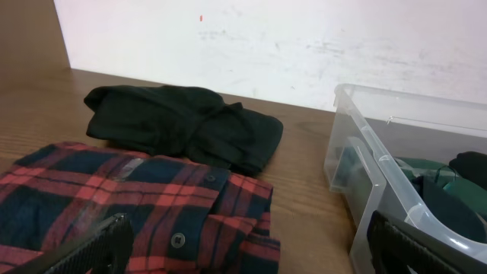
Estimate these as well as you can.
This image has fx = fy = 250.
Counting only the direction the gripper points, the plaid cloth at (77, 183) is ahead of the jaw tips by 123 mm.
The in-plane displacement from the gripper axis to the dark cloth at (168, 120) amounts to 109 mm left and 61 mm down.
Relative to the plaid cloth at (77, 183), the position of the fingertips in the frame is lower.
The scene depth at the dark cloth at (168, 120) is 351 mm.
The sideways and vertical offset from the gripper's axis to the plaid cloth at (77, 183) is 162 mm left and 72 mm down.
